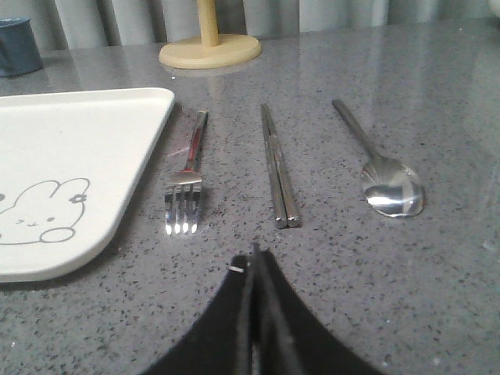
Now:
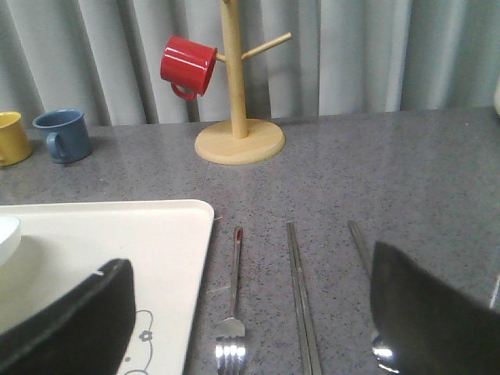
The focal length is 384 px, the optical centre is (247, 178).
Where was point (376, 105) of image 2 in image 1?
[361, 22]
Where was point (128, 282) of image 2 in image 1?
on the gripper
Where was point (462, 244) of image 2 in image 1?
[465, 110]
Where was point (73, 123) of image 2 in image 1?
[15, 26]
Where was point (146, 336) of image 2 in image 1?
[78, 199]
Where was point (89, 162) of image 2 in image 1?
[37, 74]
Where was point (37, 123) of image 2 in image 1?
out of view
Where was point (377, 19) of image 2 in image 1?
out of view
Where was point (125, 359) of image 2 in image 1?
[47, 219]
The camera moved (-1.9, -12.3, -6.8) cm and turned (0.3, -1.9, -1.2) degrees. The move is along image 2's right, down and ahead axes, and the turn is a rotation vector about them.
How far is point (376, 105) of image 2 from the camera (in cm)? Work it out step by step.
In image 1: (361, 22)
Lens distortion: small
With the camera's turn undone = (361, 22) rotated by (-0.3, 1.9, 1.2) degrees = (378, 25)
Parallax in y = 25 - 105 = -80 px
Pixels from centre = 25 - 178 = -153 px
Depth = (focal length × move down - pixels from centre × move ahead) / parallax = (384 × (-12.3) - (-153) × (-6.8)) / (-80) = (-4723.2 - 1040.4) / (-80) = -5763.6 / (-80) = 72.0 cm
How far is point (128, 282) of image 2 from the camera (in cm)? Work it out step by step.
In image 1: it moves with the camera, so can't triangulate
Depth by eye ≈ 11.1 cm
